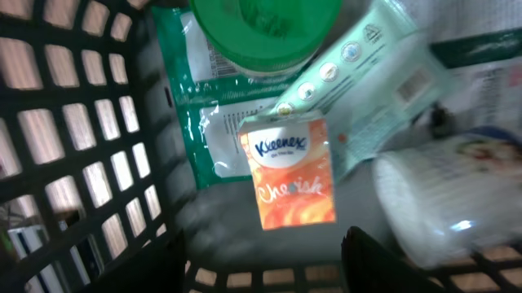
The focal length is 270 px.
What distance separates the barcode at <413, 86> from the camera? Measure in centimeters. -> 17.8 cm
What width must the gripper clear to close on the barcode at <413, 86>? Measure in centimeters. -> 1.5 cm
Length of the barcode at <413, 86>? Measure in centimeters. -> 2.4 cm
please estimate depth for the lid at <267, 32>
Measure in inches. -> 4.3 in
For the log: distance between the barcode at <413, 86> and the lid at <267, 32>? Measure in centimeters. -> 12.2 cm
